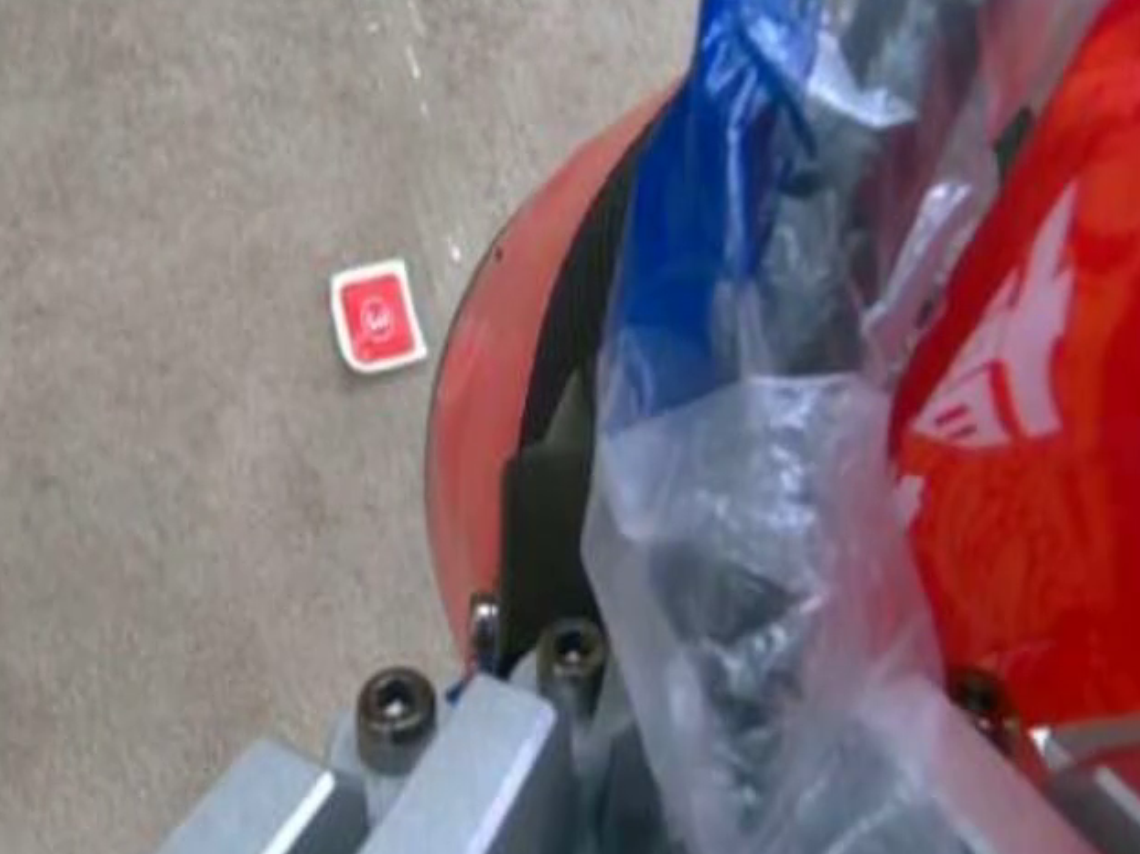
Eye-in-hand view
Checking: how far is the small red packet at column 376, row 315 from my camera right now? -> Its depth is about 0.527 metres.
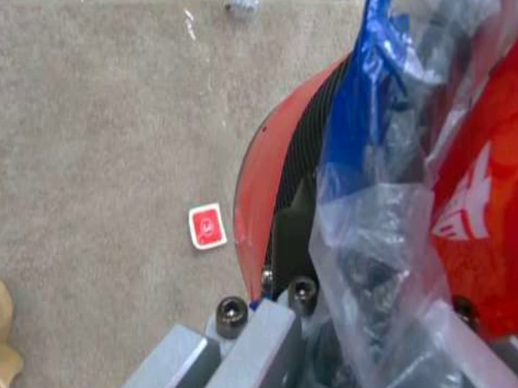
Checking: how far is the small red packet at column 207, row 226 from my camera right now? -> Its depth is about 0.524 metres.
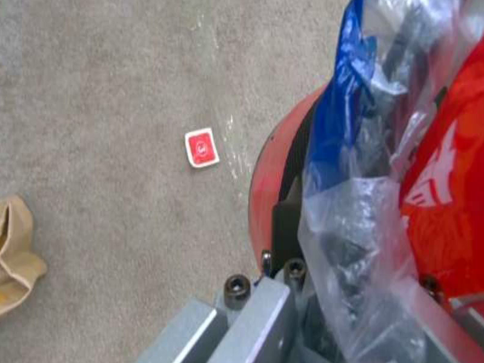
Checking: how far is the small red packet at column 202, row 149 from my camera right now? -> Its depth is about 0.502 metres.
